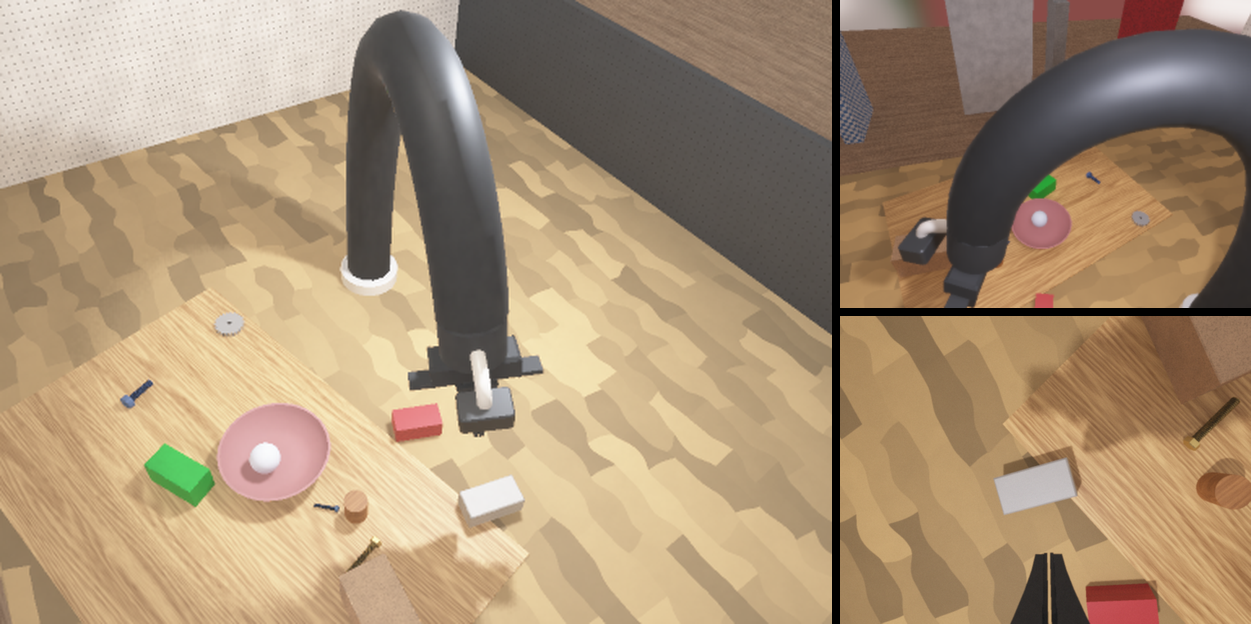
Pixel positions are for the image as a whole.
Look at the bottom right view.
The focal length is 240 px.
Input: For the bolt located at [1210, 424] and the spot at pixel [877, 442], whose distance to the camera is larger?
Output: The spot at pixel [877, 442]
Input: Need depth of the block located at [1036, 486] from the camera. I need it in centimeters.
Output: Approximately 21.4 centimeters
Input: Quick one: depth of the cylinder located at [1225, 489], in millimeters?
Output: Approximately 190 millimeters
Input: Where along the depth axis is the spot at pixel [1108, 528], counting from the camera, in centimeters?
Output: Approximately 23.5 centimeters
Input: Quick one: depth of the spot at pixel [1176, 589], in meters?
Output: Approximately 0.229 meters
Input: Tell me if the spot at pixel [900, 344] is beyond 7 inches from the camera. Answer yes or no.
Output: Yes
